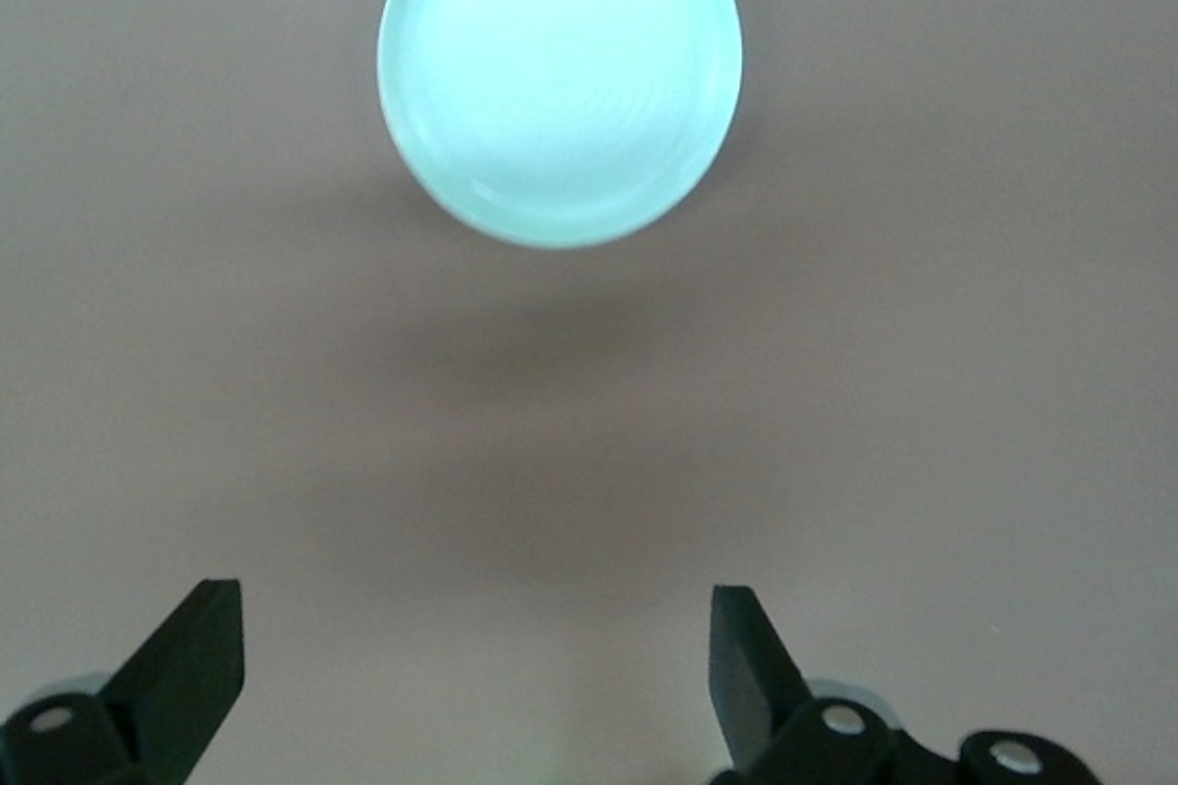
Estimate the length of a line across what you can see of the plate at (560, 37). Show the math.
Real span ≈ 18.5 cm
Edge pixels: (377, 58), (742, 58)
Span in the image = 742 − 377 = 365 px
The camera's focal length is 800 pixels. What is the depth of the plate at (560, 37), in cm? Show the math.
Depth = focal length × real span ÷ span in the image = 800 × 18.5 ÷ 365 = 40.5 cm
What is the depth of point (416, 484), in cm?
49.6
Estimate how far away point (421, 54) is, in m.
0.403
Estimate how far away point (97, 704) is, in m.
0.109
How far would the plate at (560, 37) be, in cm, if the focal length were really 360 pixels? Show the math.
Depth = focal length × real span ÷ span in the image = 360 × 18.5 ÷ 365 = 18.2 cm
